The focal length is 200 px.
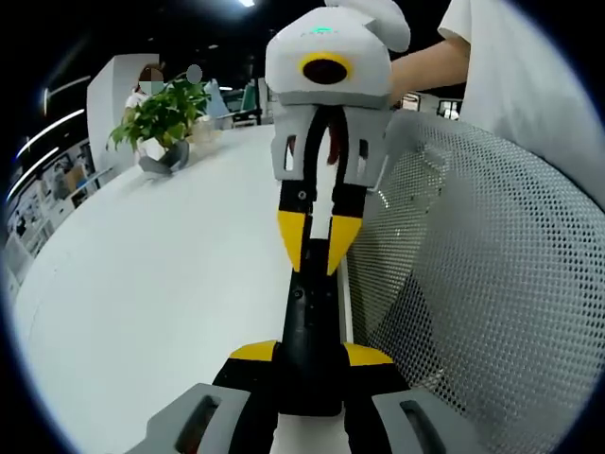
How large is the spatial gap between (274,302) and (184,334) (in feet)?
0.265

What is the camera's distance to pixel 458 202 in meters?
0.132

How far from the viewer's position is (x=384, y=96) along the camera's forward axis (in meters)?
0.091

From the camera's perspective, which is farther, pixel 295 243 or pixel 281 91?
pixel 295 243

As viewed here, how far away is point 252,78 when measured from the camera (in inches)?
50.04

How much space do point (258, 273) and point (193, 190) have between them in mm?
276

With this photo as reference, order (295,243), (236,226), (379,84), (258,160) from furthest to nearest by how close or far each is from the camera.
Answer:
(258,160) > (236,226) > (295,243) > (379,84)

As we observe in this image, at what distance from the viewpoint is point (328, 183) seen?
0.337m

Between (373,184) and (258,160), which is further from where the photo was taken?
(258,160)

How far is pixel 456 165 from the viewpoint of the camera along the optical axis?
0.138 metres

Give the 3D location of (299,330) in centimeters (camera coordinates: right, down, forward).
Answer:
(-0.8, 5.1, 11.0)

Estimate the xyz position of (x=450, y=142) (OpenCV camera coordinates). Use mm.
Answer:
(135, -99, 144)

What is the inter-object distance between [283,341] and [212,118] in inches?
27.00

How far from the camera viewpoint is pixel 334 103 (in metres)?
0.108

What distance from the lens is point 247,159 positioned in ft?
1.566

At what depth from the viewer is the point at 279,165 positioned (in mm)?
131

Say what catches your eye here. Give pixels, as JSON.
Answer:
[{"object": "white sleeve", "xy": [459, 21]}]

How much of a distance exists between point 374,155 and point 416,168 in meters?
0.096
